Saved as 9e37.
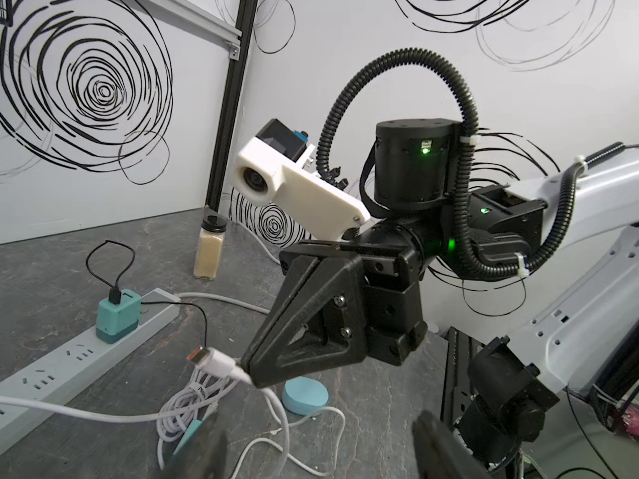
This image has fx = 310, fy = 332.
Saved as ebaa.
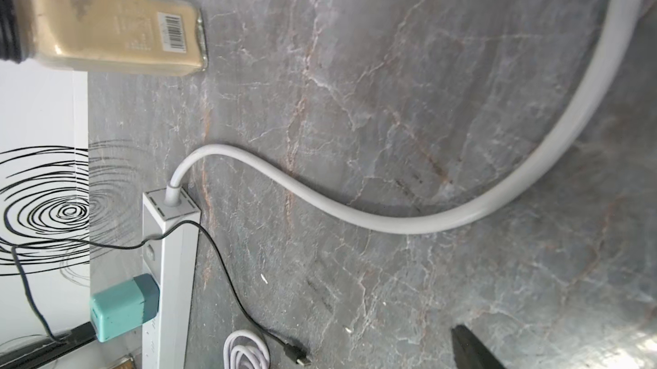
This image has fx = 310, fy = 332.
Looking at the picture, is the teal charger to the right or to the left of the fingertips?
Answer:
left
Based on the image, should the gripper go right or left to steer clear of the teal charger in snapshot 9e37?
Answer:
right
